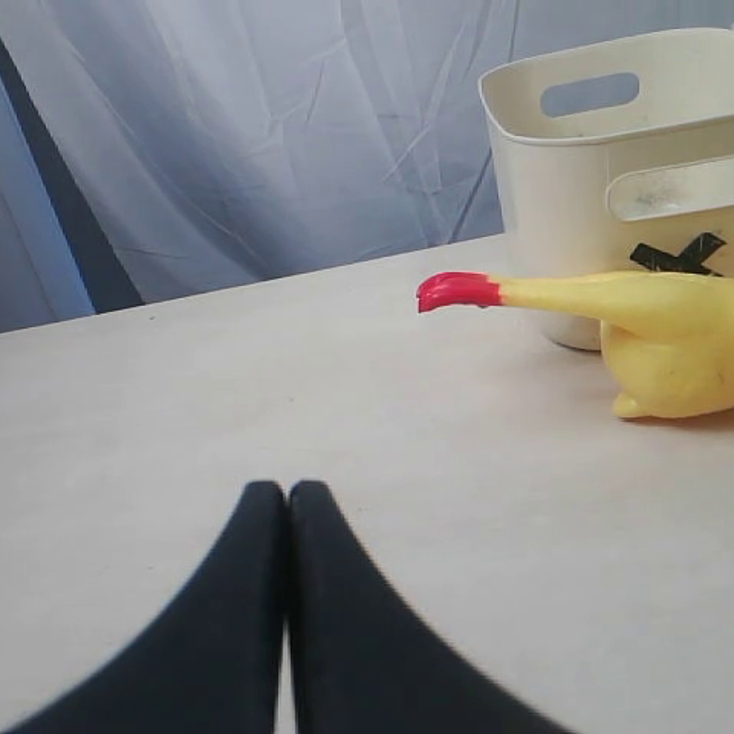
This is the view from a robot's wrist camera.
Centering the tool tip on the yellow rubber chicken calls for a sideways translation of 8 inches to the right.
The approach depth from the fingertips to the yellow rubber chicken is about 10 inches.
